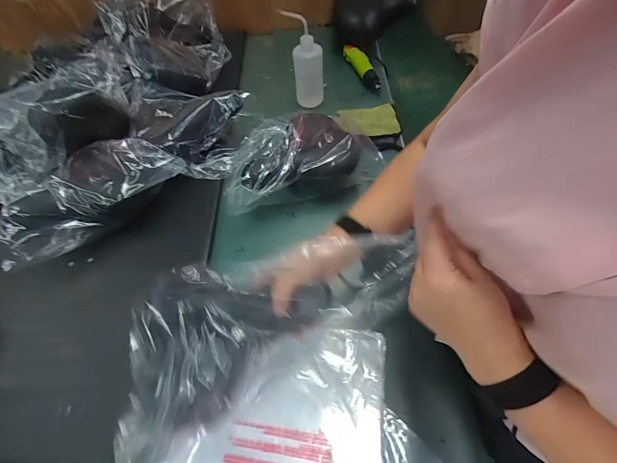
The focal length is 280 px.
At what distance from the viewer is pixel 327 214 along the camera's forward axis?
2.099 feet

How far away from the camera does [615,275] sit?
5.67 inches

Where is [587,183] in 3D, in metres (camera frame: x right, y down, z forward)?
(0.153, -0.027, 0.156)

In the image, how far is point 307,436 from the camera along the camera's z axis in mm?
422

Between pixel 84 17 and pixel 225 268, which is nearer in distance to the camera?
pixel 225 268

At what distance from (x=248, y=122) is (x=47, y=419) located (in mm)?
674

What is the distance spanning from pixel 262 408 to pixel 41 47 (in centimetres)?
104.6

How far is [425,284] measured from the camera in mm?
237

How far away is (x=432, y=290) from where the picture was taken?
0.760 ft

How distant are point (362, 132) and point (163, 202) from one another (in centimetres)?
50.4

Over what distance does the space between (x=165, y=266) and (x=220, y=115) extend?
35.9 centimetres

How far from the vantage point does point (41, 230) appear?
1.658ft

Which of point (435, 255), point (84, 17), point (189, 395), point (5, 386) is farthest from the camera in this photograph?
point (84, 17)

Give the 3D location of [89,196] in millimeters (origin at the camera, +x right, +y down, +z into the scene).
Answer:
(-403, -64, 523)

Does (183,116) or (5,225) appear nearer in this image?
(5,225)

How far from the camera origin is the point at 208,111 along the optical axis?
0.620 meters

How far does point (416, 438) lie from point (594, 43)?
0.477m

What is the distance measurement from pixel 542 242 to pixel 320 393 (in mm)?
397

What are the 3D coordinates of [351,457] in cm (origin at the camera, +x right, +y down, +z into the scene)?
(6.2, 32.4, 40.7)

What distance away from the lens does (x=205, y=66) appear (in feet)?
2.692

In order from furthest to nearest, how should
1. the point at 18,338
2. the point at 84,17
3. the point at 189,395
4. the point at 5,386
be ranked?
the point at 84,17, the point at 18,338, the point at 5,386, the point at 189,395

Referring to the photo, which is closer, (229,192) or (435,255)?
(435,255)

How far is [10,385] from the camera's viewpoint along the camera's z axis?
1.489ft
